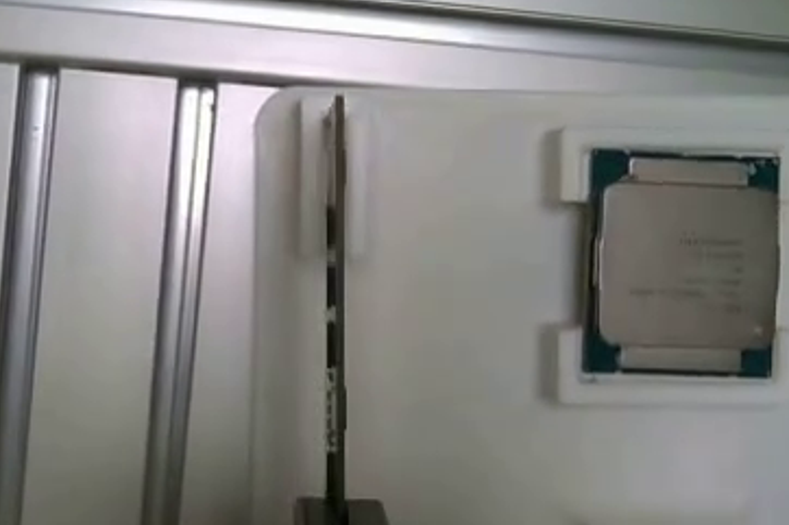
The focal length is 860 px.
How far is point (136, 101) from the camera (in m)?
0.218
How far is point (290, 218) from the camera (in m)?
0.210
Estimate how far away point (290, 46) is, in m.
0.218
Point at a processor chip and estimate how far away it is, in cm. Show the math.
Position in the image: (683, 238)
Edge pixels: (679, 372), (687, 155)
Span in the image = sqrt((687 - 679)^2 + (372 - 155)^2) = 217 px
Actual span ≈ 5.1 cm
Distance from the camera = focal length * actual span / span in the image = 860 * 5.1 / 217 = 20.2 cm
